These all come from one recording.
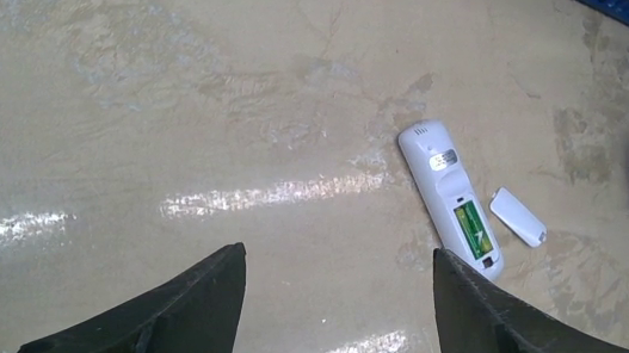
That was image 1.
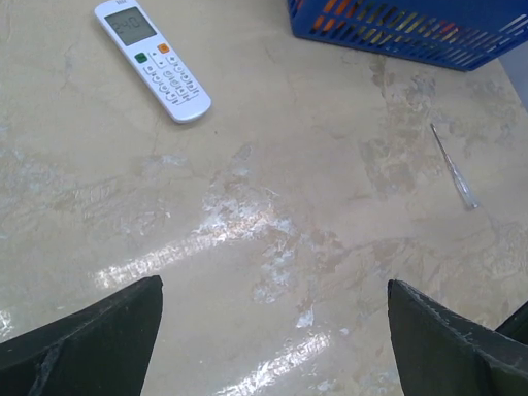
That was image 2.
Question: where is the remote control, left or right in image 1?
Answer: right

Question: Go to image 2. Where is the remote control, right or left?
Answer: left

